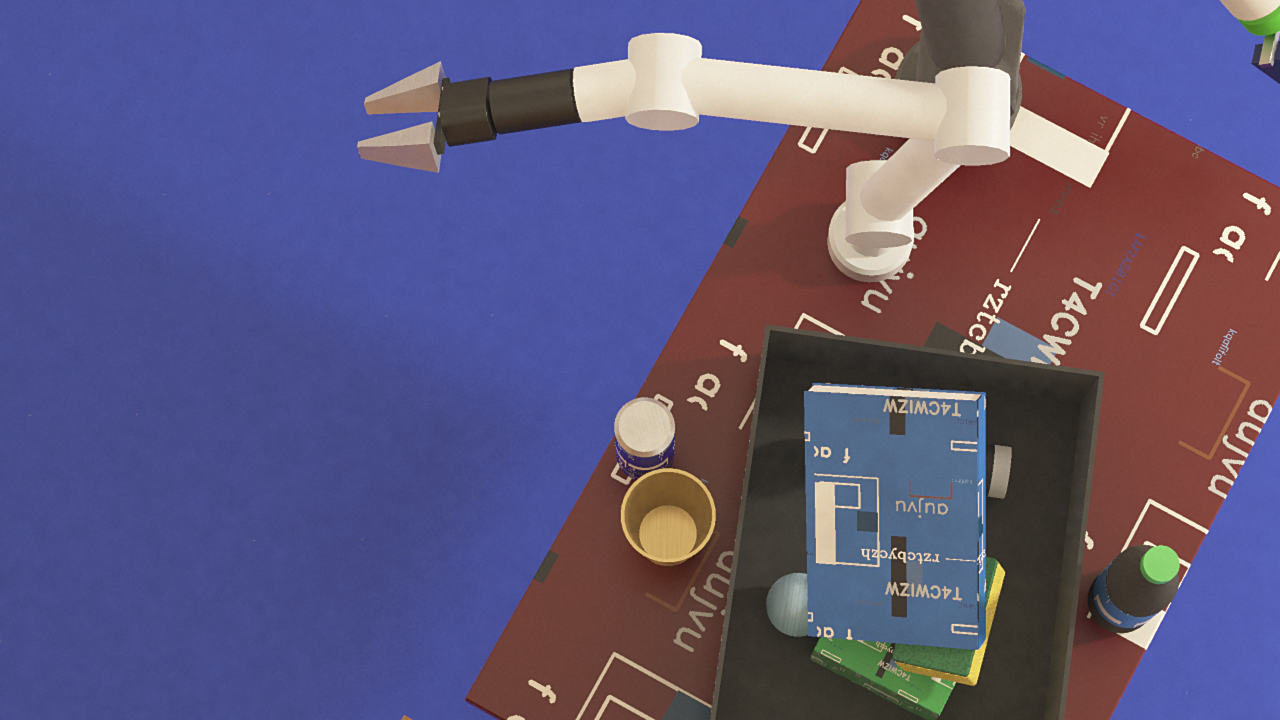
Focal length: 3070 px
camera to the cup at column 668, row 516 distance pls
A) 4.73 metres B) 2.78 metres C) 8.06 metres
B)
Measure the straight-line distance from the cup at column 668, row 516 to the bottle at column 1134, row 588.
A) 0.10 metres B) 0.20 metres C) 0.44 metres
C)
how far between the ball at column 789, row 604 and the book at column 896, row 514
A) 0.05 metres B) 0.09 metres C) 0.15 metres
C)
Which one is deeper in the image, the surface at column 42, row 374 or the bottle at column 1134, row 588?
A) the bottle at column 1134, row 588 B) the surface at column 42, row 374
B)
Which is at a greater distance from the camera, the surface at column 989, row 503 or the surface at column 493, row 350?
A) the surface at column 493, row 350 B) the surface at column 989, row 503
A)
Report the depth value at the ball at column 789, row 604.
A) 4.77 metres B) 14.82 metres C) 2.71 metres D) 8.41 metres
C)
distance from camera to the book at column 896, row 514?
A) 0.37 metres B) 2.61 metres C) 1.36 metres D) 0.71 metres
B)
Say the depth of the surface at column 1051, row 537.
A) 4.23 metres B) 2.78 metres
B)
